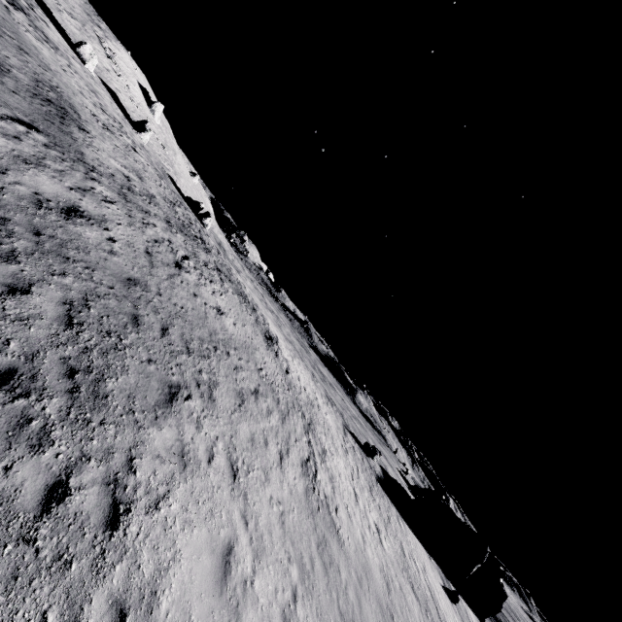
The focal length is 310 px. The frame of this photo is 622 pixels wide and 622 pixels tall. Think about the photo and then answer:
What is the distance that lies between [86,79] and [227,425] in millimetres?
36345

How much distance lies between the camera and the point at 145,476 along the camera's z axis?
20.4 feet

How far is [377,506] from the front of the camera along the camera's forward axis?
25062 millimetres

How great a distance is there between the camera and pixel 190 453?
7.81 m

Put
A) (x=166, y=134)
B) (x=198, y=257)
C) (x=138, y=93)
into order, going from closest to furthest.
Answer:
(x=198, y=257), (x=138, y=93), (x=166, y=134)

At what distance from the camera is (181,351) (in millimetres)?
10266

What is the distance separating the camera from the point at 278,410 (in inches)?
609

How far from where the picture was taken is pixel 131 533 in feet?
17.6

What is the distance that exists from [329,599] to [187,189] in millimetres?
66840

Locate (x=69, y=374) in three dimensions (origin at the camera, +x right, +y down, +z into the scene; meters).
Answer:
(-4.74, 1.25, 6.10)

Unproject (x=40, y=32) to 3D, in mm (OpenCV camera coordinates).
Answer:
(-18521, -19053, 21281)

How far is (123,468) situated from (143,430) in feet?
3.40

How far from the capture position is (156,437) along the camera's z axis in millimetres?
7070

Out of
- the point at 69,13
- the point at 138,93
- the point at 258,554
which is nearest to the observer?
the point at 258,554

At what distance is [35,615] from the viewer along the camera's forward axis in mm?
3760

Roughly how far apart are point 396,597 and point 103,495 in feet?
61.8

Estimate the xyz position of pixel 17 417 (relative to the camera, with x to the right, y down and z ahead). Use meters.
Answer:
(-4.58, 1.66, 4.85)

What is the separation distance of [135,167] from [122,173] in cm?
485

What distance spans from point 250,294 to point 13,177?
25.2 meters

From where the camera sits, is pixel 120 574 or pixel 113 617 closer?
pixel 113 617

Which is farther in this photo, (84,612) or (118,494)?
(118,494)

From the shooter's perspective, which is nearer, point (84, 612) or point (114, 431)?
point (84, 612)

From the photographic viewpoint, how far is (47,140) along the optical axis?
10758 millimetres
